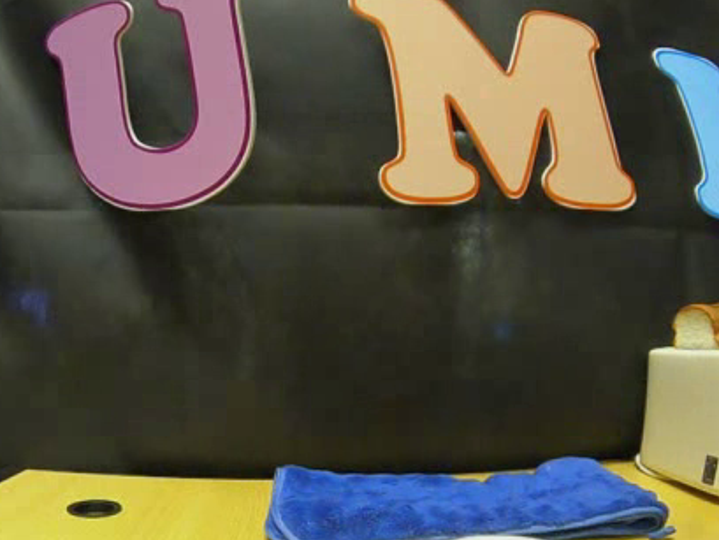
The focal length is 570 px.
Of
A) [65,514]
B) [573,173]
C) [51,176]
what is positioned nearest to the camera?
[65,514]

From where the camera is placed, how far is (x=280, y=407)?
609 millimetres

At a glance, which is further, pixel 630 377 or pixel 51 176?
pixel 630 377

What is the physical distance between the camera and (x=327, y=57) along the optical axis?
616mm

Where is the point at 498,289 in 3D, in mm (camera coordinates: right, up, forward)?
(158, -20, 625)

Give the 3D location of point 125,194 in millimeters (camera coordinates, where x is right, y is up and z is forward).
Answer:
(-255, 102, 587)

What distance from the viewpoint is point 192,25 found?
52.0cm

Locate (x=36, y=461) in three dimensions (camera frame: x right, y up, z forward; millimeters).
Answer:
(-378, -261, 553)

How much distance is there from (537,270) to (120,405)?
0.513 meters

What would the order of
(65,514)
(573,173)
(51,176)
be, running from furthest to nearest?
(573,173)
(51,176)
(65,514)

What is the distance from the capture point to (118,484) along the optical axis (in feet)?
1.765

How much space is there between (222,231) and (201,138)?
0.392ft

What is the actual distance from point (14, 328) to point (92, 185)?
216 mm

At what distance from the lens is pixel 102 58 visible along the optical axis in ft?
1.885

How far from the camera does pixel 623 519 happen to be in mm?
378

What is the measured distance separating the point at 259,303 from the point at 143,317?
0.439 ft

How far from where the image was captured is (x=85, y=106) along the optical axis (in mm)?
588

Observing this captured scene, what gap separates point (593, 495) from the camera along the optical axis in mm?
409

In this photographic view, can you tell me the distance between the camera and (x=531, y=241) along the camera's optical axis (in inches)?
24.79

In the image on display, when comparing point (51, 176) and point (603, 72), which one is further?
point (603, 72)

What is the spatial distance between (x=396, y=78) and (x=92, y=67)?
0.352 m

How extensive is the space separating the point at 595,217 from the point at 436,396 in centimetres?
30.7
